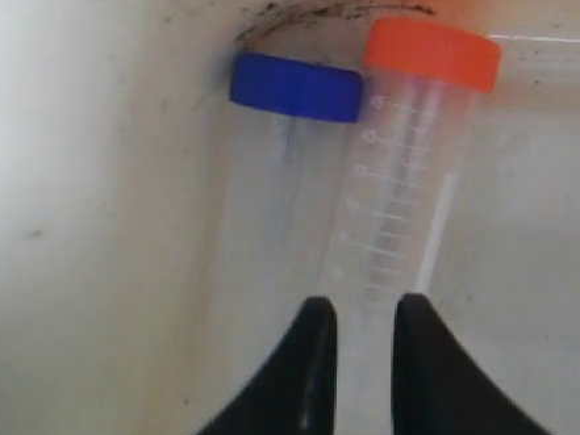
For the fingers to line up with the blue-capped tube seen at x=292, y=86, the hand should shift two centimetres to the left.
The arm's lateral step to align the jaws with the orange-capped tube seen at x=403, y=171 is one centimetre to the right.
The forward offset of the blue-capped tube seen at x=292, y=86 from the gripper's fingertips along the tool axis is six centimetres.
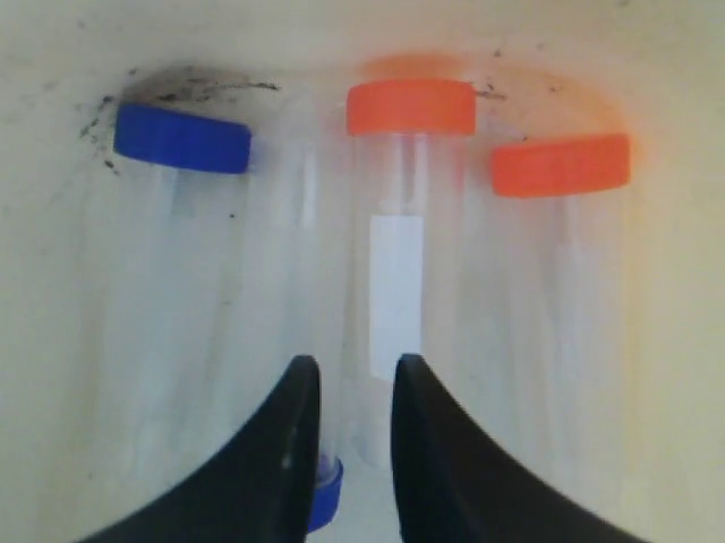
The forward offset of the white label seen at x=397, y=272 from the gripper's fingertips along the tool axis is five centimetres.
